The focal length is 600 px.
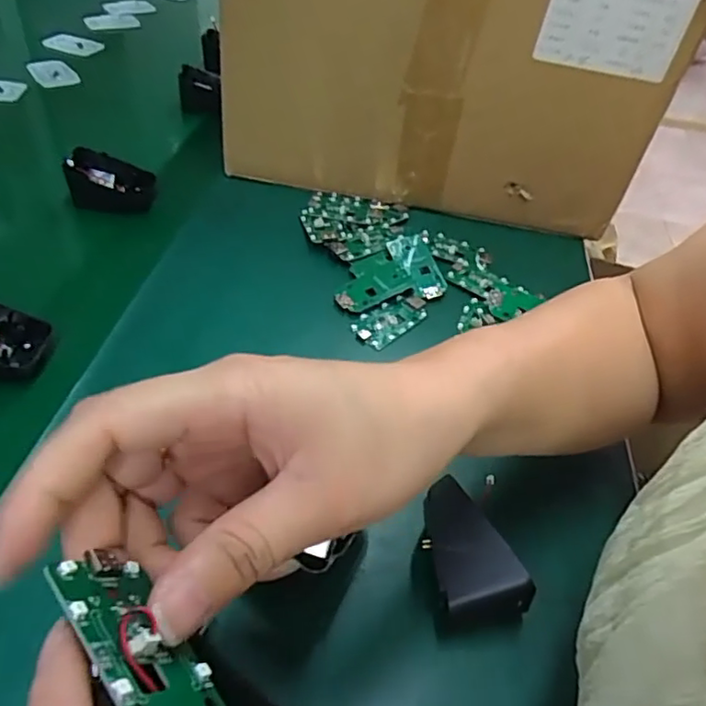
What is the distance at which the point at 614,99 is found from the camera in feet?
1.530

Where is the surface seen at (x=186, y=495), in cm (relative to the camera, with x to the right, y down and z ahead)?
(-5.4, 4.6, 19.5)

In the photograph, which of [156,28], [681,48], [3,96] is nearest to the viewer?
[681,48]

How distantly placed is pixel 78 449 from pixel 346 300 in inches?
12.23

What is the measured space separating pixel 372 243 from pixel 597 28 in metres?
0.223

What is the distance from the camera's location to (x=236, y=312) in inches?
17.16

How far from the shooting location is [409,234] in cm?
51.1

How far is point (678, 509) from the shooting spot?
0.639 ft

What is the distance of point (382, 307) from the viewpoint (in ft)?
1.479

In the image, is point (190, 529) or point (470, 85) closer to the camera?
point (190, 529)

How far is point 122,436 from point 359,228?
14.95 inches

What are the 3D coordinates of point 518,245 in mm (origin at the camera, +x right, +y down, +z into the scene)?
(154, -100, 562)

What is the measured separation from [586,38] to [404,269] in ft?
0.697

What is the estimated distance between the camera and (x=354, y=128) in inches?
20.27

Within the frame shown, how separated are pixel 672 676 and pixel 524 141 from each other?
42.9 cm

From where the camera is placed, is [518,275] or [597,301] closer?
[597,301]

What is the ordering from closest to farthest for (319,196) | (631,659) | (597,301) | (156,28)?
(631,659), (597,301), (319,196), (156,28)

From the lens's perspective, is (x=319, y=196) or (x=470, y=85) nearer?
(x=470, y=85)

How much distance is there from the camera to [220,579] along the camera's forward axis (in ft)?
0.515

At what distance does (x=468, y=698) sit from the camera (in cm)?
28.2

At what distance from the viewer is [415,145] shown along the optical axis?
1.683ft

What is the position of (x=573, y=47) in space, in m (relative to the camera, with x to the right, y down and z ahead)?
(0.162, -0.225, 0.445)

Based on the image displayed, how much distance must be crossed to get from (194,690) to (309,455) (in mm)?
63
